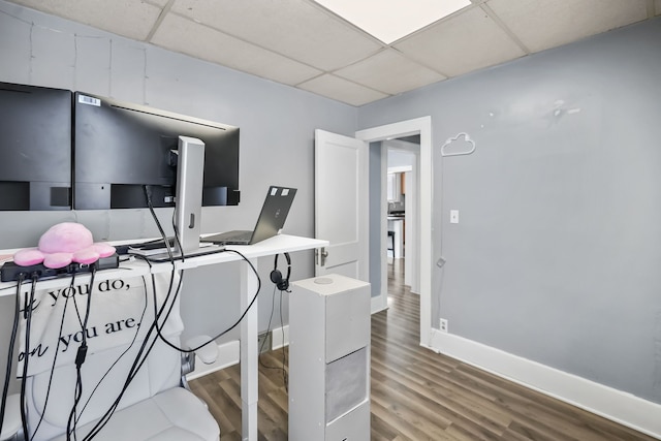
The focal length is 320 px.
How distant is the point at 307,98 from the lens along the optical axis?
305 cm

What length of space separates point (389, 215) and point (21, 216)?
21.7ft

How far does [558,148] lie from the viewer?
7.14ft

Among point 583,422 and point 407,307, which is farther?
point 407,307

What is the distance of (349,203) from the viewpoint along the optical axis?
10.9 ft

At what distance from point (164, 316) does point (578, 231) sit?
2500 mm

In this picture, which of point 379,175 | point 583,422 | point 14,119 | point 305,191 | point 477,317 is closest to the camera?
point 14,119

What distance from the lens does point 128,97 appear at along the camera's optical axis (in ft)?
6.77

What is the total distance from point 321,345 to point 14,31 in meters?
2.31

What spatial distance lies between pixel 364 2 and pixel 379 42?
1.34 ft

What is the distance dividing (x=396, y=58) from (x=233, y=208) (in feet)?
5.47

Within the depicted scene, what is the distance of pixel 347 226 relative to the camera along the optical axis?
330 centimetres

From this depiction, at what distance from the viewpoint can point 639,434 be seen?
6.07ft

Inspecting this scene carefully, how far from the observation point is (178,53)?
225 centimetres

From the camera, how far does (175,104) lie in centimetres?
226

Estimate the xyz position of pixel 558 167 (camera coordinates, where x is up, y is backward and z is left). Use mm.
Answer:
(360, -2182, -1557)

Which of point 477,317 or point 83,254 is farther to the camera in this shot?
point 477,317

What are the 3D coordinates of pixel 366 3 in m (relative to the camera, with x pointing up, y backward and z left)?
(1.18, -1.73, -0.19)

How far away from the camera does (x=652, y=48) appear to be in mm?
1839

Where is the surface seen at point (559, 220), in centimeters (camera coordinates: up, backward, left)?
(0, -219, -157)

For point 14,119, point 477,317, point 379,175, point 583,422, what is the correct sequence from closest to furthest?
point 14,119 < point 583,422 < point 477,317 < point 379,175

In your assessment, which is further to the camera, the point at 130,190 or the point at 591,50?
the point at 591,50

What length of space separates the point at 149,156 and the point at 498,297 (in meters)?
2.53
